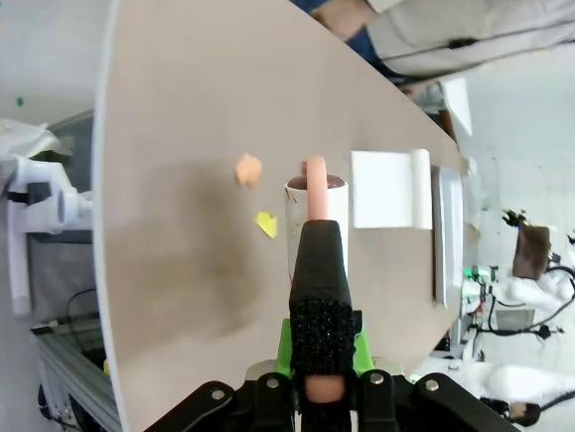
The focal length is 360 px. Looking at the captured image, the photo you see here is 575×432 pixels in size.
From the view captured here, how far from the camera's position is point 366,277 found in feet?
1.661

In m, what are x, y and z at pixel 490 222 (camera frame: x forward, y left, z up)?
(3.263, -2.050, -0.063)

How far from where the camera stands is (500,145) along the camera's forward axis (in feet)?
11.048

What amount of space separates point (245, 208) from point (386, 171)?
0.244m

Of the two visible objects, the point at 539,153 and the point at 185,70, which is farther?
the point at 539,153

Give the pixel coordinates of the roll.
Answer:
[317, 213]

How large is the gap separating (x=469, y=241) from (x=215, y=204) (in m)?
2.404

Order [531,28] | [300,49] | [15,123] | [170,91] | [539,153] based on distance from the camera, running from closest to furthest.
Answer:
[170,91], [300,49], [531,28], [15,123], [539,153]

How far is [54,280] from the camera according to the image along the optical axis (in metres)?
0.885

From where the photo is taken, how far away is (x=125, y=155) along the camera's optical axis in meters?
0.221

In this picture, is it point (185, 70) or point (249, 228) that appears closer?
point (185, 70)

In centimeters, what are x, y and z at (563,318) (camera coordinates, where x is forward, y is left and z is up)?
(281.4, -282.0, -103.4)

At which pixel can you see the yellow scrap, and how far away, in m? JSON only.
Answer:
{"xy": [266, 223], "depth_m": 0.333}

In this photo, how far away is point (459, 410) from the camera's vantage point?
8.0cm

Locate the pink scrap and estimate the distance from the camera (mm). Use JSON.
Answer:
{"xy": [247, 171], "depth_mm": 315}

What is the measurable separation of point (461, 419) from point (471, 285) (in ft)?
7.472

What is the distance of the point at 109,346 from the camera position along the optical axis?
0.678 feet

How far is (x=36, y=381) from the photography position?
771 millimetres

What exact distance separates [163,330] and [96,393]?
0.503m

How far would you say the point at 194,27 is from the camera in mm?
265
